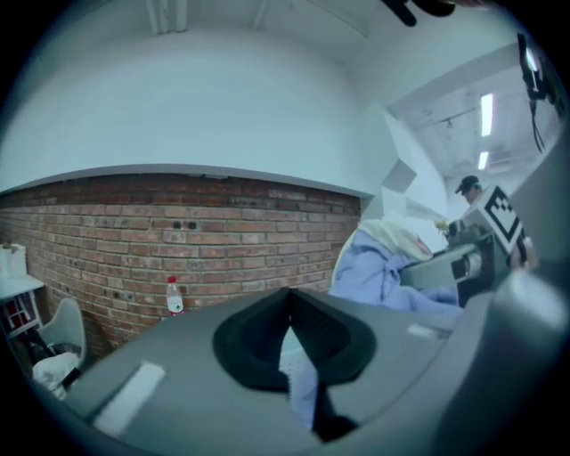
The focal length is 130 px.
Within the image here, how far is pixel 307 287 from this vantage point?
0.73 metres

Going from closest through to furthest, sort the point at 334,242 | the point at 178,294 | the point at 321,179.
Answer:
the point at 178,294 < the point at 321,179 < the point at 334,242

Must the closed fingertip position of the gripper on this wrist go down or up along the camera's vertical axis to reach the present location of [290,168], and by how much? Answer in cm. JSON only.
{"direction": "up", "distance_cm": 29.8}

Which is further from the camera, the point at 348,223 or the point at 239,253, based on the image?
the point at 348,223

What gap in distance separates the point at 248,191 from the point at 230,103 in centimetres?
44.7

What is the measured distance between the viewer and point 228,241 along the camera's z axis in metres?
0.59

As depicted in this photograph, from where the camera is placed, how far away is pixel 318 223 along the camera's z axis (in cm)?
79.0

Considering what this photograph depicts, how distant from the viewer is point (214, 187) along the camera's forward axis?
1.896ft

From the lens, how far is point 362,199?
3.058 ft

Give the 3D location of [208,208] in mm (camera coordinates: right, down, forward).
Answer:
(-355, -62, 564)

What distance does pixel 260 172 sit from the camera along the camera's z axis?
54.1 cm

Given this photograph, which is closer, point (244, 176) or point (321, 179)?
point (244, 176)

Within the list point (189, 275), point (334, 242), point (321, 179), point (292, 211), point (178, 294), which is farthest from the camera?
point (334, 242)

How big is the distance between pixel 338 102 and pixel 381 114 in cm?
33.9

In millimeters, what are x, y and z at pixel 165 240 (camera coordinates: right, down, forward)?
(-539, 83, 476)

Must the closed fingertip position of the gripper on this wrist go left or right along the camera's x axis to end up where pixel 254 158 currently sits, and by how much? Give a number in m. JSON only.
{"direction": "left", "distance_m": 0.142}

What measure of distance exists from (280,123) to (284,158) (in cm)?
21.0

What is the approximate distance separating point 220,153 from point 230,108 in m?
0.26

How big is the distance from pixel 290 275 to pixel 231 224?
40.7 cm

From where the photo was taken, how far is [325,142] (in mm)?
690

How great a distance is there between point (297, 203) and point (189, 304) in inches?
29.56

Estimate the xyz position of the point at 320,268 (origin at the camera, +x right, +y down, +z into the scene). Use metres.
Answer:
(0.205, 0.280, 0.775)

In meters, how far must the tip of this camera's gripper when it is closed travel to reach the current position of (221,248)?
0.56

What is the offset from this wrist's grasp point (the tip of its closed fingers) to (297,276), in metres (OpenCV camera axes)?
(0.051, 0.248, 0.601)

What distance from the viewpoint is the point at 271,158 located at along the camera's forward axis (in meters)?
0.55

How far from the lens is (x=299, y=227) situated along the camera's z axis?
739 millimetres

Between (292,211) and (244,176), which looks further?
(292,211)
